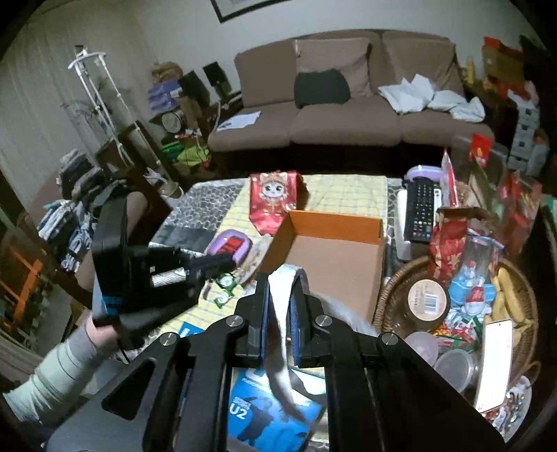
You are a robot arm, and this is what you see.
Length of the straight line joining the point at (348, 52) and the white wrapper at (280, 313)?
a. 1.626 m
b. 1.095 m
a.
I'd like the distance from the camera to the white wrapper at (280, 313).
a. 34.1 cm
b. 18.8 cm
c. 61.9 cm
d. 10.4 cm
d.
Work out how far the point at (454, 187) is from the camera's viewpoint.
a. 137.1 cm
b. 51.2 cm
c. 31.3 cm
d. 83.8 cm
c.
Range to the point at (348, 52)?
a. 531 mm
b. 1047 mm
b.
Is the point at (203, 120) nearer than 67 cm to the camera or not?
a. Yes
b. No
b.
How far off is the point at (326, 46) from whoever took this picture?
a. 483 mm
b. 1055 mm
b.
